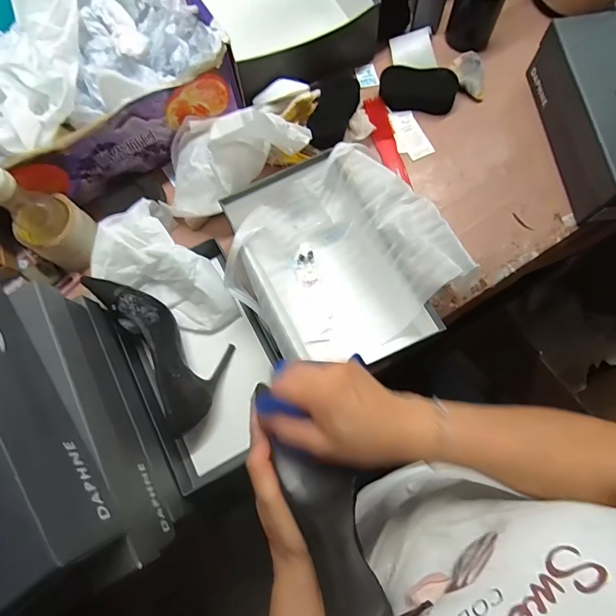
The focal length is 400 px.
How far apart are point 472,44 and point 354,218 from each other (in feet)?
1.359

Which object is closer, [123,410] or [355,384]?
[355,384]

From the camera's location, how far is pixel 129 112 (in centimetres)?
53.9

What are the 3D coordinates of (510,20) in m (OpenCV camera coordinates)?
(0.386, -0.549, 0.753)

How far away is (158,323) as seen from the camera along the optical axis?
0.519 meters

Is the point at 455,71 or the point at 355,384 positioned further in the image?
the point at 455,71

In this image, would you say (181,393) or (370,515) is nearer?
(370,515)

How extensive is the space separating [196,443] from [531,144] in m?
0.694

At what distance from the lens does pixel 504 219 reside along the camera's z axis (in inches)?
23.99

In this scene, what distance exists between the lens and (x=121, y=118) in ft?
1.769

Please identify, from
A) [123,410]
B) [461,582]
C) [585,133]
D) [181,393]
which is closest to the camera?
[461,582]

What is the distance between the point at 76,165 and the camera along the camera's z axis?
57.4cm

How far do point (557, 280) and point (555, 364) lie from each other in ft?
0.857

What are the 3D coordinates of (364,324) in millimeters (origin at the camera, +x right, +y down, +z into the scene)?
(78, 23, 545)

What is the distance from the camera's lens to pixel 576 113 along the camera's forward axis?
565 millimetres

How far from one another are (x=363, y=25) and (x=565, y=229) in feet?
1.510

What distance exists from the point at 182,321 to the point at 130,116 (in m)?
0.291

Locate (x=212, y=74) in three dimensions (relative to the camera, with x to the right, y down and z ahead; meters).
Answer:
(-0.135, -0.332, 0.562)

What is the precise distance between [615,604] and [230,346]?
1.512ft

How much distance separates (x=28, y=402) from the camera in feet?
1.059

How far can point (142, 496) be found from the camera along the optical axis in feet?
1.311

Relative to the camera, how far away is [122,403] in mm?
458

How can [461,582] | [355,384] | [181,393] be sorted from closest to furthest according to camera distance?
1. [461,582]
2. [355,384]
3. [181,393]
